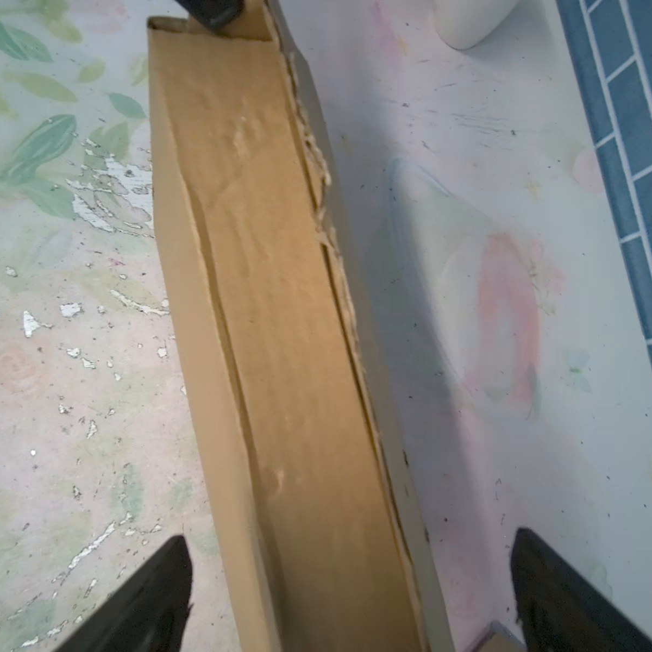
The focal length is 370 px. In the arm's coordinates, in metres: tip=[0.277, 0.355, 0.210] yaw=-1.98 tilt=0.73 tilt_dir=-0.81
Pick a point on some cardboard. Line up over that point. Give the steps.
Cardboard: at (331, 574)
Where the gripper would land: (316, 526)
Gap right in the picture ≈ 0.005 m
Gap up in the picture ≈ -0.013 m
Picture right, in the arm's axes = (cos(yaw), sin(yaw)) = (cos(-1.98), sin(-1.98)) = (-0.398, -0.917)
Picture up, in the arm's axes = (-sin(yaw), cos(yaw)) = (0.917, -0.398)
Move = gap right × picture right + gap up × picture up = 0.005 × (-0.398, -0.917) + (-0.013) × (0.917, -0.398) = (-0.014, 0.001) m
New position = tip + move = (0.277, 0.355) + (-0.014, 0.001) = (0.263, 0.356) m
Length of the move = √((-0.014)² + 0.001²) = 0.014 m
Already lined up (within 0.02 m)? 0.014 < 0.02, so yes
